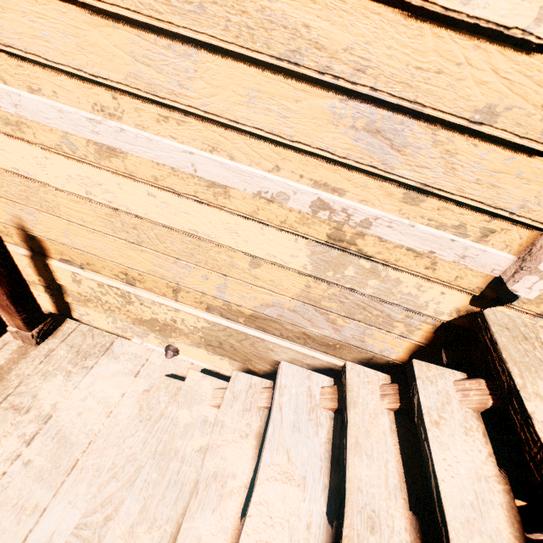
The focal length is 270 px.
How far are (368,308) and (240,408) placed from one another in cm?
85

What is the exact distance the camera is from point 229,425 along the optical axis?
1.33 meters

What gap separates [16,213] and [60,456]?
1476 millimetres

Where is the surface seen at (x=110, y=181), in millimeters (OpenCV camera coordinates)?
(-781, -435, 1318)

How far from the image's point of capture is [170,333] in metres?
2.08

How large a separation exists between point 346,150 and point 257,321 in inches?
44.9

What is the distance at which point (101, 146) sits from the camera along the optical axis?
120cm

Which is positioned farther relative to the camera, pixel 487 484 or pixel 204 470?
pixel 204 470

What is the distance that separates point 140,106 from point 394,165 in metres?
0.99

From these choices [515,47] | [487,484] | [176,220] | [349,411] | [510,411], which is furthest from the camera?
[176,220]

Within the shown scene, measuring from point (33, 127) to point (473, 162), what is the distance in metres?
1.79

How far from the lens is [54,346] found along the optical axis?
2051mm

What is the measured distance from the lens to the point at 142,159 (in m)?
1.19

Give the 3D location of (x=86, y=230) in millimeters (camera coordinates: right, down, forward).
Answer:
(-1084, -241, 1588)

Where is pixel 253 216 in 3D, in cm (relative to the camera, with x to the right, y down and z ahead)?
(-8, -25, 124)

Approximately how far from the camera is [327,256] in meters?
1.29

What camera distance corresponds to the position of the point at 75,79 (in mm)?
1053

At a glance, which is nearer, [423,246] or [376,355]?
[423,246]

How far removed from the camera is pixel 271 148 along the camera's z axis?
1.04m

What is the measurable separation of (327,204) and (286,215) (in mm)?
190

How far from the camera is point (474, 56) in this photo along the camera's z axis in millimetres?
752

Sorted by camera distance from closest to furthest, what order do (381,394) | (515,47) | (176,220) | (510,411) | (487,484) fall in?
(515,47) < (487,484) < (510,411) < (381,394) < (176,220)

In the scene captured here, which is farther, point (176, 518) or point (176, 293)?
point (176, 293)
